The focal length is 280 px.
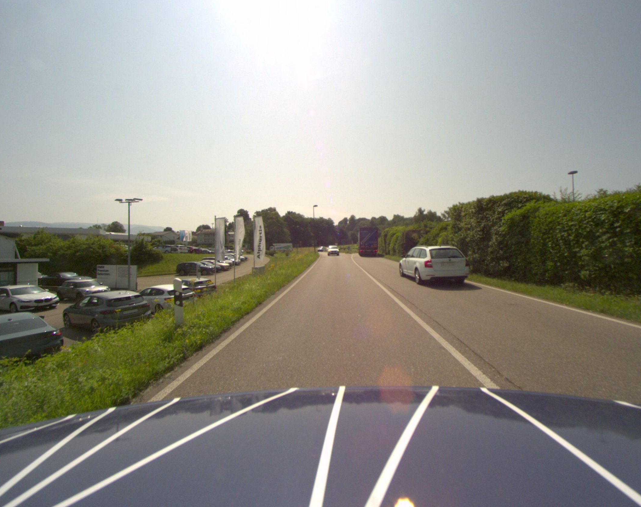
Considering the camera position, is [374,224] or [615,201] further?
[374,224]

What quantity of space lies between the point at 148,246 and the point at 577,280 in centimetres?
4442

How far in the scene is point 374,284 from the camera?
11494mm

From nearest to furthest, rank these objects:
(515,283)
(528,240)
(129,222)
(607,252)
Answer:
(607,252) < (528,240) < (515,283) < (129,222)

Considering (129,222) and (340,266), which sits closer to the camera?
(340,266)

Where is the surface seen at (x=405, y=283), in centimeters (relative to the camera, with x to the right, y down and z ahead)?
(370, 127, 1153)

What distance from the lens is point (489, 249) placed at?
35.0 ft

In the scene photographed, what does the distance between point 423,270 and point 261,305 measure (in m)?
5.52

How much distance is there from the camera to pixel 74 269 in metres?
38.1

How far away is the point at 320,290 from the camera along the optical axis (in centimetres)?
1053

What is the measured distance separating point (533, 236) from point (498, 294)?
92.2 inches

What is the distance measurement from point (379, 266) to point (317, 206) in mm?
26486

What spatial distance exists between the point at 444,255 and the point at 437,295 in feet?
4.32

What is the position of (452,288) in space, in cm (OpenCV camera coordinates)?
(490, 127, 974)

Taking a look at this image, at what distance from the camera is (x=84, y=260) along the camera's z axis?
3768cm

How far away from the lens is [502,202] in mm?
10263

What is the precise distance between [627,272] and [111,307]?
16528 millimetres

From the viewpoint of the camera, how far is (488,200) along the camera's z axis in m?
11.2

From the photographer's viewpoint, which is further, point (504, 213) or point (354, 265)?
point (354, 265)

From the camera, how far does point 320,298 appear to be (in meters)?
9.01

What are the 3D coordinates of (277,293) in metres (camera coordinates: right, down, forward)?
(-1.49, 1.43, 10.14)

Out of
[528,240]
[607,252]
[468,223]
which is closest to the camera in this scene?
[607,252]

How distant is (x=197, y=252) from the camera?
53.0 metres
